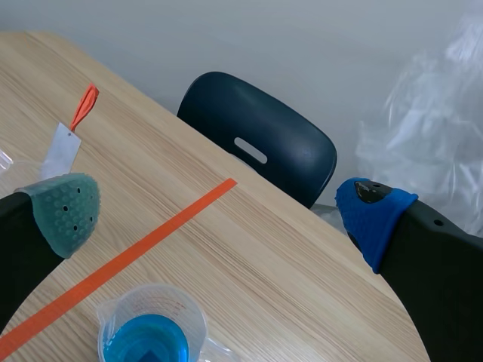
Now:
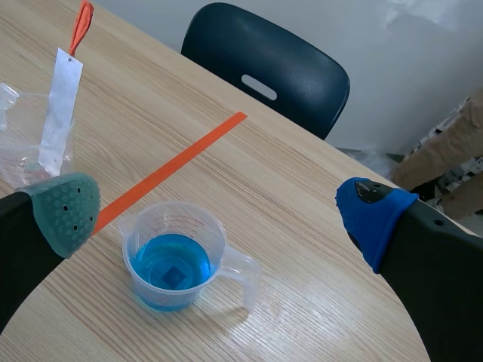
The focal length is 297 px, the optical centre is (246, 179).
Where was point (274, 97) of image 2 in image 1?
[264, 161]
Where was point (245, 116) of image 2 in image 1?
[235, 183]
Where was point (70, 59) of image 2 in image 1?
[70, 133]
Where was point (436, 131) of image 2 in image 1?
hidden
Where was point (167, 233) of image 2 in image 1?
[146, 313]
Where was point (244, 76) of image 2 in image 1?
[236, 139]
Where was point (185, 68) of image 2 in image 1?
[180, 131]
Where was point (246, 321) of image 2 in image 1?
out of view
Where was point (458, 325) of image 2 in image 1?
on the gripper
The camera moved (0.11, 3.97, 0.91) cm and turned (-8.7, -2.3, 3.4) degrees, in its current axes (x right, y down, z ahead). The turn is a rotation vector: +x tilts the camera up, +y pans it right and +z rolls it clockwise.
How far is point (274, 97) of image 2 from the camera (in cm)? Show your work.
Match in image 1: (264, 161)
Lens distortion: small
Without the rotation = (264, 161) rotated by (8.7, 2.3, -3.4) degrees = (274, 113)
Parallax in y = 113 - 97 = 16 px
Pixels from centre = 113 - 179 = -66 px
Depth = (focal length * move down - pixels from centre * move ahead) / parallax = (297 * 3.97 - (-66) * 0.91) / 16 = (1179.09 - (-60.06)) / 16 = 1239.15 / 16 = 77.4 cm
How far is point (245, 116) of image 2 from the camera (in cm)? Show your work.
Match in image 1: (235, 183)
Lens distortion: small
Without the rotation = (235, 183) rotated by (8.7, 2.3, -3.4) degrees = (246, 138)
Parallax in y = 138 - 116 = 22 px
Pixels from centre = 138 - 179 = -41 px
Depth = (focal length * move down - pixels from centre * move ahead) / parallax = (297 * 3.97 - (-41) * 0.91) / 22 = (1179.09 - (-37.31)) / 22 = 1216.4 / 22 = 55.3 cm
